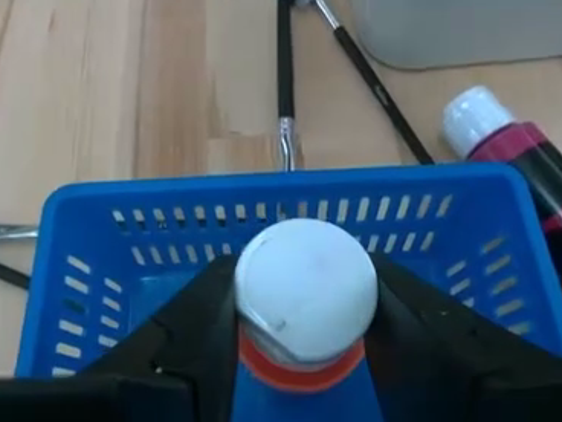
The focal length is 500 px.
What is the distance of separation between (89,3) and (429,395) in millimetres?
279

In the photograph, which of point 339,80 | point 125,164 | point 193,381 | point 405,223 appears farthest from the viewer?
point 339,80

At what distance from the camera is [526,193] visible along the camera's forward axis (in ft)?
0.516

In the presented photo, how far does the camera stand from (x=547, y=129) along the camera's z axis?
0.236m

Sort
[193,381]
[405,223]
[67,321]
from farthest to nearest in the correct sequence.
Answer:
[405,223] > [67,321] > [193,381]

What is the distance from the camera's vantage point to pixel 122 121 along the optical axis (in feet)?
0.781

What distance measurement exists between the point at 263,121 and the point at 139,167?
2.47 inches

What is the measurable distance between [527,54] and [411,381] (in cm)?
22.1

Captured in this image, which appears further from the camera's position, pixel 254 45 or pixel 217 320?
pixel 254 45

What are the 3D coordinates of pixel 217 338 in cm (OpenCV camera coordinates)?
(-1.0, 2.0, 7.8)

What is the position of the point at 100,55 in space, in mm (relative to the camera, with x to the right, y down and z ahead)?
(-97, -83, 256)

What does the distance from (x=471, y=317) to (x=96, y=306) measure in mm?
134

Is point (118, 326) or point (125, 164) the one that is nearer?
point (118, 326)

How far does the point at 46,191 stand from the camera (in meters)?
0.221

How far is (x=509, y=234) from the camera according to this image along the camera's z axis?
161 mm

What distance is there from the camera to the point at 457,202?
0.565ft

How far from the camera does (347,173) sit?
160 mm

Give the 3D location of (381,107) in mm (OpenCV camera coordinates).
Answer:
(48, -50, 241)

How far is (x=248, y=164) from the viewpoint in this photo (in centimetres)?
22.8

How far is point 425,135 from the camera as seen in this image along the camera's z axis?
23.5 cm

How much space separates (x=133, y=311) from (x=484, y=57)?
20.2cm

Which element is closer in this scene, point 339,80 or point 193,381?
point 193,381

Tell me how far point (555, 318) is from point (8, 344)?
0.631 ft
